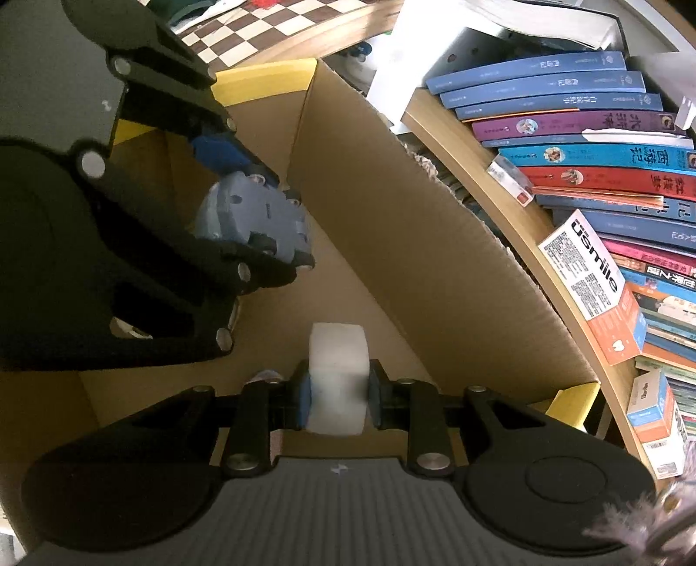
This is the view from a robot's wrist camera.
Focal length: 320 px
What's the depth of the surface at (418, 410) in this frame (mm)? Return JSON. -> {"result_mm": 78}
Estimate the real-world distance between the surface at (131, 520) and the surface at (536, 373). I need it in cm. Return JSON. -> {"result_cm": 16.6}
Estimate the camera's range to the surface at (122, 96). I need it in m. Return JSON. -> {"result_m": 0.063}
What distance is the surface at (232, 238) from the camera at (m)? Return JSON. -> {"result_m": 0.121}
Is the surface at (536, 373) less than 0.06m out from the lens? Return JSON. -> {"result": false}
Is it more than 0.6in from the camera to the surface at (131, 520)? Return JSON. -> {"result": true}
